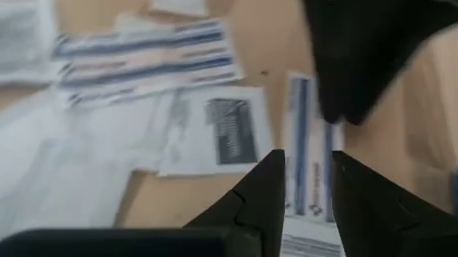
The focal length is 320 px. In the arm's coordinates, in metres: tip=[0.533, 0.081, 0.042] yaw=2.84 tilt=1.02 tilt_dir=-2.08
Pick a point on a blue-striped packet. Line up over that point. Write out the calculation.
Blue-striped packet: at (313, 137)
Where the gripper would land: (264, 208)
Offset right in the picture ≈ 0.027 m
Offset up in the picture ≈ 0.042 m
Picture right, in the arm's axes = (cos(yaw), sin(yaw)) = (cos(2.84), sin(2.84)) = (-0.955, 0.297)
Picture up, in the arm's axes = (-sin(yaw), cos(yaw)) = (-0.297, -0.955)
Move = offset right × picture right + offset up × picture up = 0.027 × (-0.955, 0.297) + 0.042 × (-0.297, -0.955) = (-0.038, -0.032) m
Target = tip + move = (0.533, 0.081) + (-0.038, -0.032) = (0.495, 0.049) m
Length of the move = √((-0.038)² + (-0.032)²) = 0.050 m
Lined up to begin with (within 0.02 m)? 0.050 ≥ 0.02, so no
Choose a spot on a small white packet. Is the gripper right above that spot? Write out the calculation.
Small white packet: at (9, 25)
Where the gripper would land: (264, 208)
Offset right in the picture ≈ -0.133 m
Offset up in the picture ≈ 0.073 m
Picture right, in the arm's axes = (cos(yaw), sin(yaw)) = (cos(2.84), sin(2.84)) = (-0.955, 0.297)
Picture up, in the arm's axes = (-sin(yaw), cos(yaw)) = (-0.297, -0.955)
Move = offset right × picture right + offset up × picture up = -0.133 × (-0.955, 0.297) + 0.073 × (-0.297, -0.955) = (0.105, -0.109) m
Target = tip + move = (0.533, 0.081) + (0.105, -0.109) = (0.638, -0.028) m
Length of the move = √(0.105² + (-0.109)²) = 0.151 m
Lined up (within 0.02 m)? 0.151 ≥ 0.02, so no
